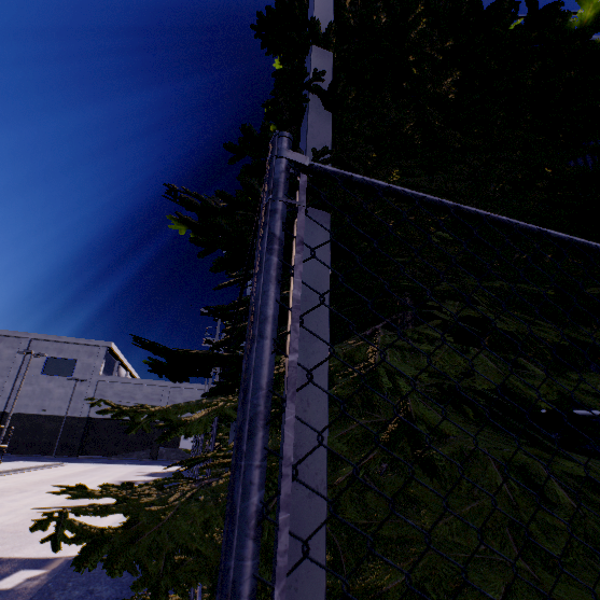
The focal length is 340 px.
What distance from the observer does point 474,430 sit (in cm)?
286

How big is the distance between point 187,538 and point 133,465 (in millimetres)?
47848

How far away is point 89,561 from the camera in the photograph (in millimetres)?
1453

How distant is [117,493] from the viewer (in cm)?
226

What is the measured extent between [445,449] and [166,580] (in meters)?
1.74

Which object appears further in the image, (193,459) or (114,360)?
(114,360)

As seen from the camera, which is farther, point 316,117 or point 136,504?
point 316,117

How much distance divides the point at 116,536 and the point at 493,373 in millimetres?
2582

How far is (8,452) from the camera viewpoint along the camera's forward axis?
45.0 meters

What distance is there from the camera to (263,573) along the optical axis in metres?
1.70

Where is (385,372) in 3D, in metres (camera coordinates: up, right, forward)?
(-0.53, 0.63, 2.55)

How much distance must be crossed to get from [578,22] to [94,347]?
6034 cm

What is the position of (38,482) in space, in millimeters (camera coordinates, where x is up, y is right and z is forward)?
(-10625, -15270, 20420)

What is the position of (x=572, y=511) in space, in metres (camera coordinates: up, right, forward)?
(-1.27, 1.63, 2.06)

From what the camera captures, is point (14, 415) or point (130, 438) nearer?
point (14, 415)

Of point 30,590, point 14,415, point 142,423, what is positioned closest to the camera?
point 142,423

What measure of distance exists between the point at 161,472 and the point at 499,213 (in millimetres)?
35721

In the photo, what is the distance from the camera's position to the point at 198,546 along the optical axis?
1786 millimetres

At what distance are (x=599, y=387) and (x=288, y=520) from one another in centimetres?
276

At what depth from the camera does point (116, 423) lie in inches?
2081

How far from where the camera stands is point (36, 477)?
22.6 m

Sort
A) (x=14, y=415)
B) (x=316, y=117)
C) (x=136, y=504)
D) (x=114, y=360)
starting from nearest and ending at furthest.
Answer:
1. (x=136, y=504)
2. (x=316, y=117)
3. (x=14, y=415)
4. (x=114, y=360)

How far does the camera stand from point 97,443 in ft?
168
